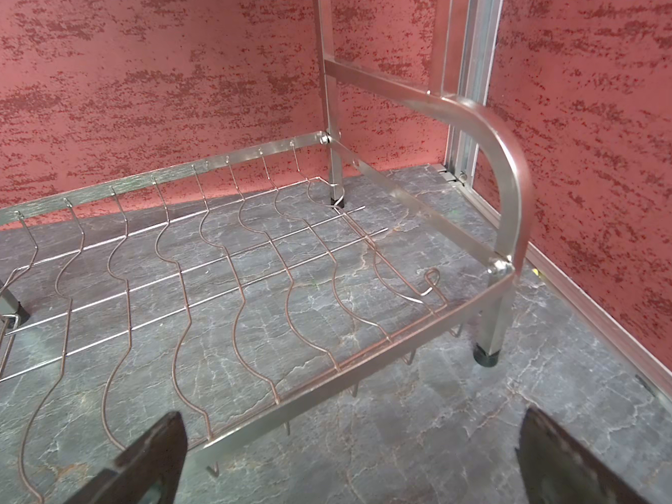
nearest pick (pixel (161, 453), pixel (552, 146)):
pixel (161, 453)
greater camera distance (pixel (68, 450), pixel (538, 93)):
pixel (538, 93)
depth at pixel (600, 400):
20.9 cm
